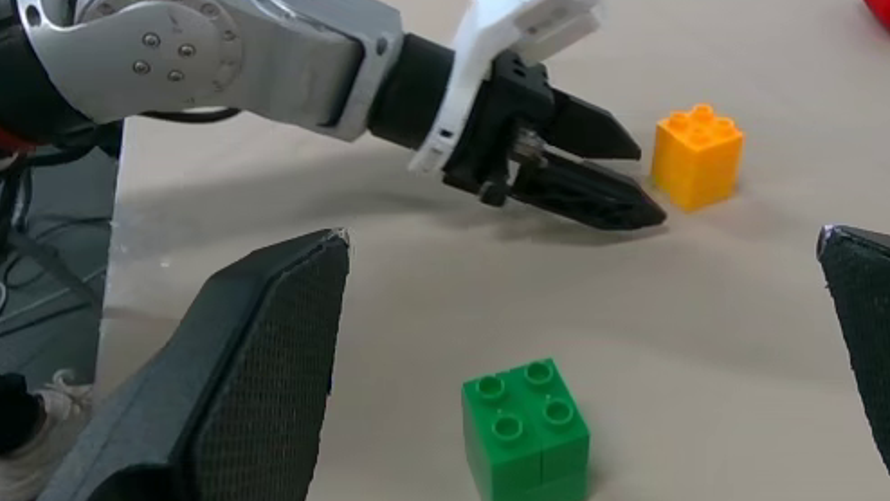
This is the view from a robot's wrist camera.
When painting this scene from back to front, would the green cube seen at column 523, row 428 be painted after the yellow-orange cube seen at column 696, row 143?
Yes
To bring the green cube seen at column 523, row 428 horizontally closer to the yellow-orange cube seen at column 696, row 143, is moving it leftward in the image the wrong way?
Yes
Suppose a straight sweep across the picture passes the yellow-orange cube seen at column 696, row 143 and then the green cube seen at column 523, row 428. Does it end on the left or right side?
Left
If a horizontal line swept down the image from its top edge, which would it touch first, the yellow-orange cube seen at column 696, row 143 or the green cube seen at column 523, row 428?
The yellow-orange cube
